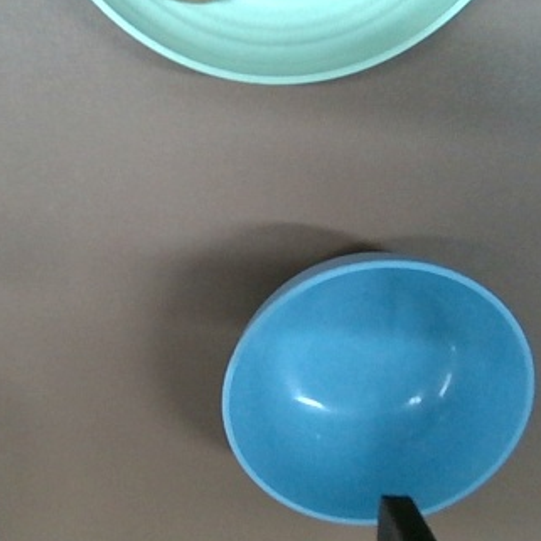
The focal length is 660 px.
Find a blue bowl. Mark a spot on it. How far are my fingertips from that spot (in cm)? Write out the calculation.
Where the fingertips would meet: pixel (186, 530), depth ~ 16.4 cm
Blue bowl: pixel (378, 381), depth ~ 33.2 cm
Forward = object depth - fingertip depth = 33.2 - 16.4 = 16.8 cm
Right of the fingertips ~ 8.7 cm
Down from the fingertips ~ -1.2 cm
Distance = sqrt(forward**2 + right**2 + down**2) = sqrt(16.8**2 + 8.7**2 + (-1.2)**2) = 19.0 cm
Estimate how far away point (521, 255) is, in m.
0.315
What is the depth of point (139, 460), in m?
0.363
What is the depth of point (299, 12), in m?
0.268
